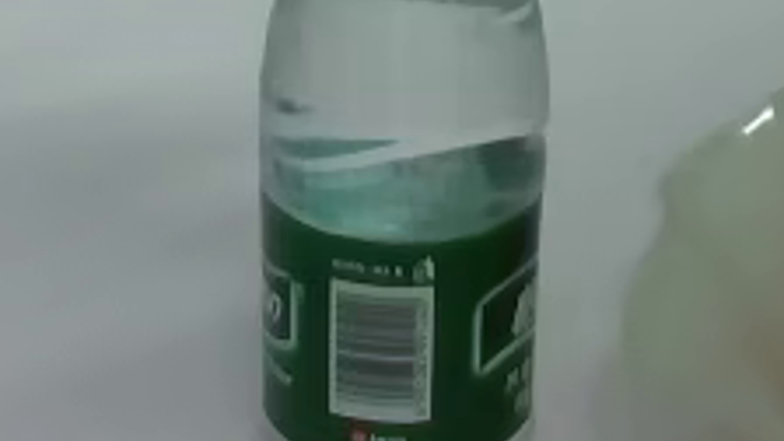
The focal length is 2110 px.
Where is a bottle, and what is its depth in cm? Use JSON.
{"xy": [404, 89], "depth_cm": 42.5}
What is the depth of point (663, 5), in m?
0.727
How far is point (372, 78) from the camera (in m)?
0.424
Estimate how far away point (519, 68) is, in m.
0.437
